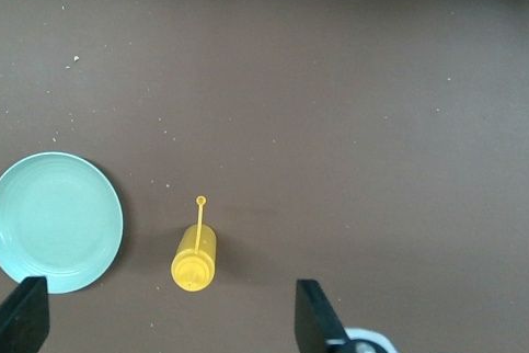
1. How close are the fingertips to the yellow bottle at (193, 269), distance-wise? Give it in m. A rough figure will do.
0.30 m
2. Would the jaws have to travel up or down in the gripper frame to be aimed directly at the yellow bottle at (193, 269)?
down
